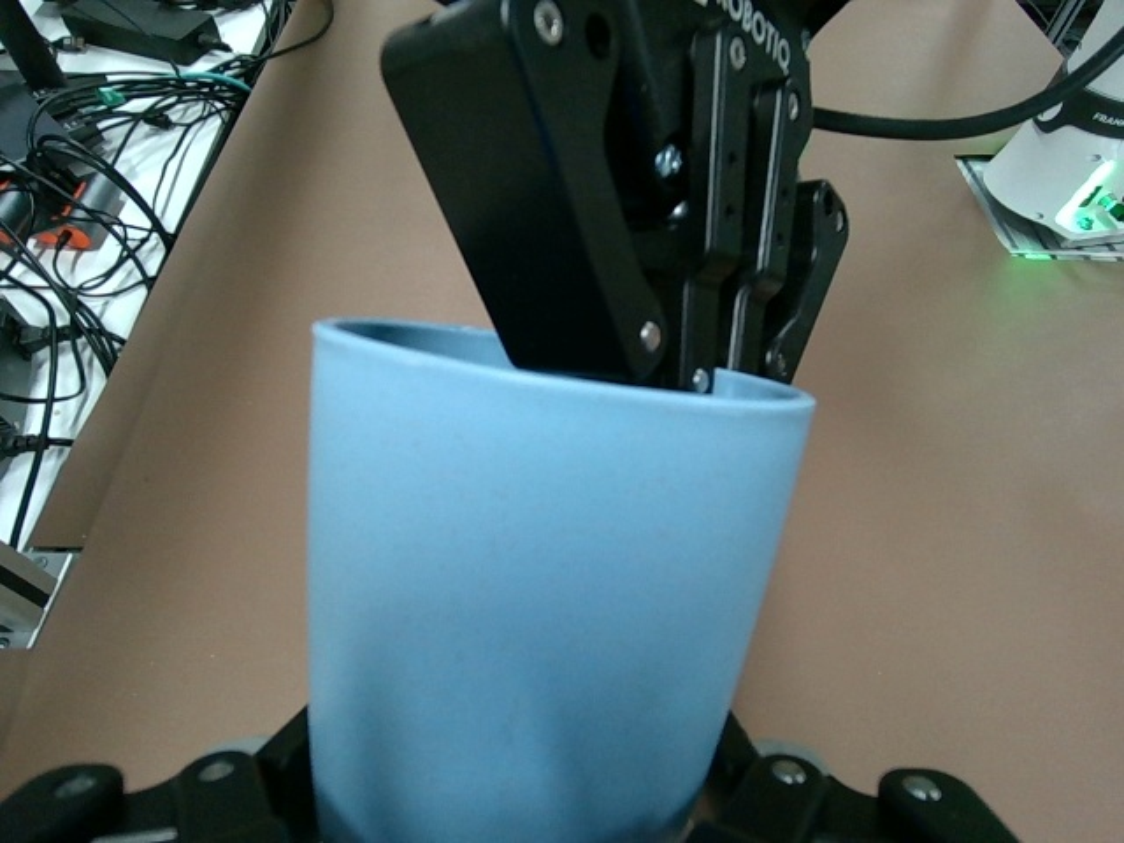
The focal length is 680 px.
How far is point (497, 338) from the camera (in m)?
0.125
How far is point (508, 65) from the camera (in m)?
0.095
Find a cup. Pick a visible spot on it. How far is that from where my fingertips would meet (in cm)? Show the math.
Where the fingertips would meet: at (524, 686), depth ≈ 16.4 cm
Cup: at (545, 548), depth ≈ 8.0 cm
Forward = object depth - fingertip depth = 8.0 - 16.4 = -8.4 cm
Right of the fingertips ≈ 0.8 cm
Down from the fingertips ≈ -4.8 cm
Distance = √(forward² + right² + down²) = √((-8.4)² + 0.8² + (-4.8)²) = 9.7 cm
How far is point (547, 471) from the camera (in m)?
0.077
